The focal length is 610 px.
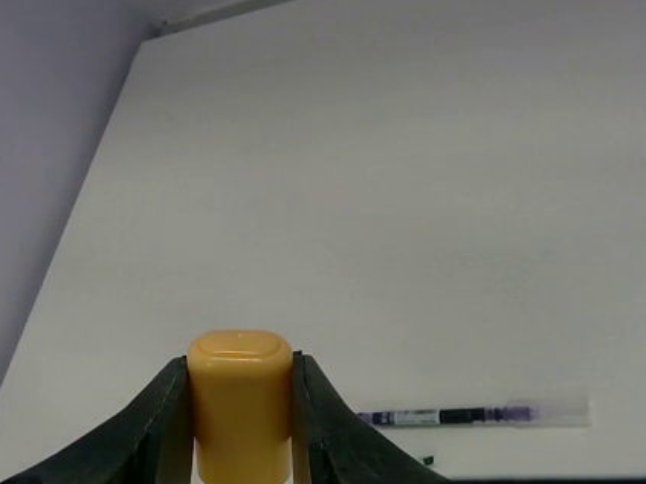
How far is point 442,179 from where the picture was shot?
1.487 ft

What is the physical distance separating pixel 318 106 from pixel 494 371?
29.9cm

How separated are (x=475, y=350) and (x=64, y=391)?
40.7 cm

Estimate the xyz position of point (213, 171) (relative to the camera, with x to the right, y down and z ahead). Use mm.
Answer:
(-110, -69, 600)

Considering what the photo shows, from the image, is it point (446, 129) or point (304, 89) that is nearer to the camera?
point (446, 129)

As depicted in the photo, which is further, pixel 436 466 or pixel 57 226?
pixel 57 226

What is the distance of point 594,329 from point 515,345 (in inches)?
1.73

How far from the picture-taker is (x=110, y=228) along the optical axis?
25.66 inches

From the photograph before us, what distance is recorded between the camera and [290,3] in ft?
2.160

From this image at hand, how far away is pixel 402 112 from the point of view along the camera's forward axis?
1.653 ft

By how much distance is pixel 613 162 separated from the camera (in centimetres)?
39.2

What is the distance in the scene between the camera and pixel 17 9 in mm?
672

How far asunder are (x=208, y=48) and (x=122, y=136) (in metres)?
0.146

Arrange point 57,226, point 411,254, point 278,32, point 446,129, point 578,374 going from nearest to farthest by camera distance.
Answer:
1. point 578,374
2. point 411,254
3. point 446,129
4. point 278,32
5. point 57,226

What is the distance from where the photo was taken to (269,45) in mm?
645

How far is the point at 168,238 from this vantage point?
58.9 centimetres

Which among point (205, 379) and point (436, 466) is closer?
point (205, 379)

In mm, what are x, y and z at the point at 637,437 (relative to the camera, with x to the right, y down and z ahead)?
(161, 100, 315)

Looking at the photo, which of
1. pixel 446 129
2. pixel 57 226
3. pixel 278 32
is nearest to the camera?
pixel 446 129

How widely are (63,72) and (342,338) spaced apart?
51.5cm

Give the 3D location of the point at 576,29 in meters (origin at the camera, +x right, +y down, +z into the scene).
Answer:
(0.176, -0.148, 0.453)

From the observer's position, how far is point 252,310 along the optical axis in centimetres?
49.0

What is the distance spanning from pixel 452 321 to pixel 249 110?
322 mm
